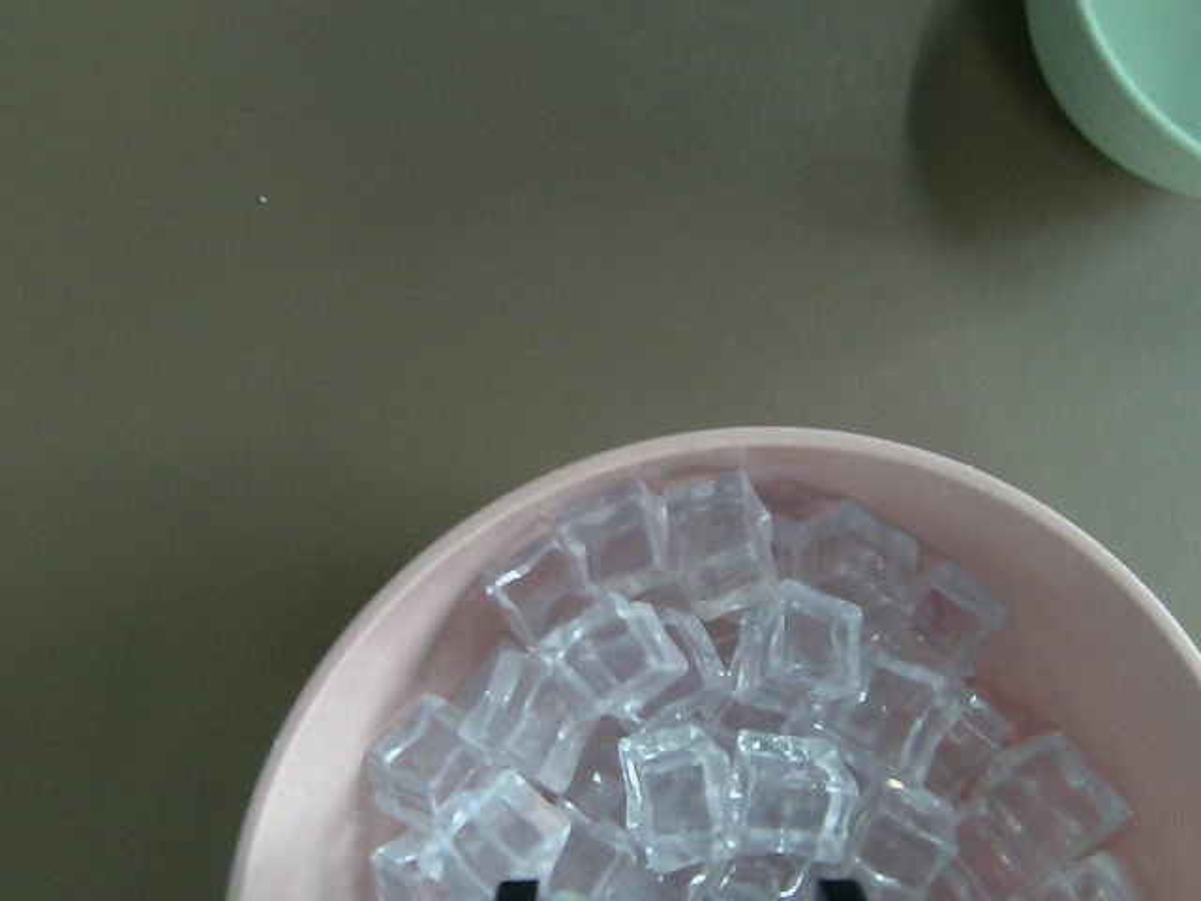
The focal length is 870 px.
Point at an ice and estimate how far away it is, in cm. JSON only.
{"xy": [678, 774], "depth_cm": 20.3}
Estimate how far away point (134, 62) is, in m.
0.254
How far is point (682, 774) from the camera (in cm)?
20.3
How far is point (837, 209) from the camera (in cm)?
26.0
